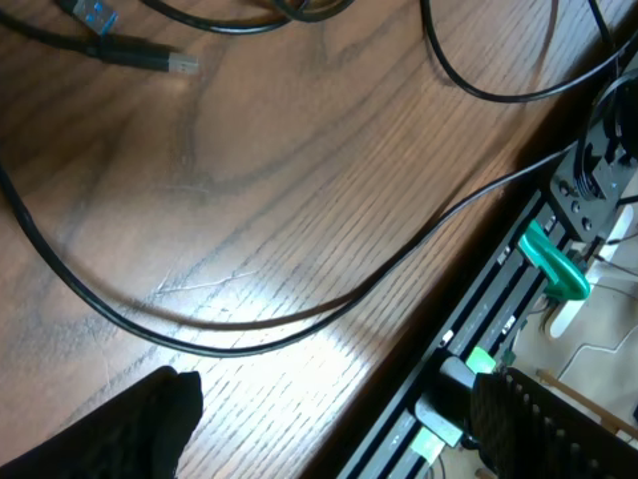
1. How far apart are the surface at column 35, row 128 and the surface at column 223, row 385 in real space, point to point?
15.2 cm
2. Quick one: depth of the surface at column 477, row 159?
29.7 cm
3. What distance separates the surface at column 165, row 405 from the surface at column 227, row 335?
14.8 cm
4. How far away from the viewer does the surface at column 227, row 335 sit?
23.4 cm
5. Depth reading at the surface at column 480, row 53?
29.0 cm
6. Report the depth value at the surface at column 286, row 387.
25.1 cm
